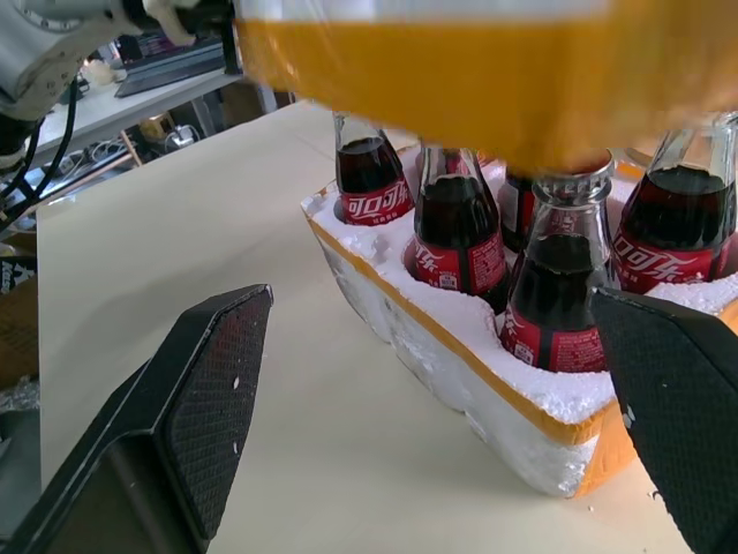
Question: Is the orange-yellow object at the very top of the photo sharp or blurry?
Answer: Blurry

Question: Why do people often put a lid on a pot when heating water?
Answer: A lid traps heat, so the water boils sooner.

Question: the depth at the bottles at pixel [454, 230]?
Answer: 23.9 centimetres

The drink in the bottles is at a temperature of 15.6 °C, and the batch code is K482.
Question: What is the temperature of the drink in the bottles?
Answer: 15.6 °C

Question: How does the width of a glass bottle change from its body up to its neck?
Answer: It tapers, getting narrower toward the neck.

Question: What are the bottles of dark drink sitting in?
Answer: They are sitting in holes in a white foam holder with orange edges.

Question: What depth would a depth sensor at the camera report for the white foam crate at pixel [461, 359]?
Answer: 22.1 centimetres

